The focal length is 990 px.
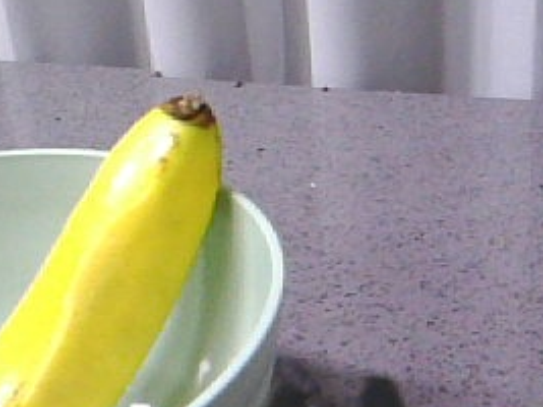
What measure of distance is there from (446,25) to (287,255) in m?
0.26

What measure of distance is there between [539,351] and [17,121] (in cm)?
40.0

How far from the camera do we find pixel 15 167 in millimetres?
355

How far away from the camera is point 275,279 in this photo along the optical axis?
264 mm

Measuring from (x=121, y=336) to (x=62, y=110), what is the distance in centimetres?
39.4

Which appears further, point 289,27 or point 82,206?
point 289,27

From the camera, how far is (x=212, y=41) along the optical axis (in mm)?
715

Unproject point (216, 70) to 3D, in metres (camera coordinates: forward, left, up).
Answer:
(0.725, 0.040, 0.097)

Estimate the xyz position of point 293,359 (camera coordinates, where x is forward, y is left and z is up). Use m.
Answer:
(0.398, -0.009, -0.062)

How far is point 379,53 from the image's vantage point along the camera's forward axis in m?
0.68

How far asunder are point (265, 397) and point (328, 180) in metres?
0.30

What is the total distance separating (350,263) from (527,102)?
23.0 cm

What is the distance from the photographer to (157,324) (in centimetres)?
31.0

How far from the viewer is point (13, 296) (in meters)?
0.36

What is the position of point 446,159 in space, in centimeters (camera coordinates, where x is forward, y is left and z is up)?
(55.7, -9.9, 2.5)

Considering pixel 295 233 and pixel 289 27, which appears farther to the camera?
pixel 289 27

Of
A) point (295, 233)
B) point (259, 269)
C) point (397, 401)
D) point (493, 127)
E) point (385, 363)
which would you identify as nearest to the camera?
point (397, 401)

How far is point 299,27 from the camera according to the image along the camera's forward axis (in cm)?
69.0

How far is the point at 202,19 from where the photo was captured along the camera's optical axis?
0.71 metres

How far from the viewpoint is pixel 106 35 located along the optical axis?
0.75 meters

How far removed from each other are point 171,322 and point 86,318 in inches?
1.53

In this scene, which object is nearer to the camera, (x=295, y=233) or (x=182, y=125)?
(x=182, y=125)

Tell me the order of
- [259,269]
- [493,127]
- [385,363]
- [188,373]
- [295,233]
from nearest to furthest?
[259,269]
[188,373]
[385,363]
[295,233]
[493,127]
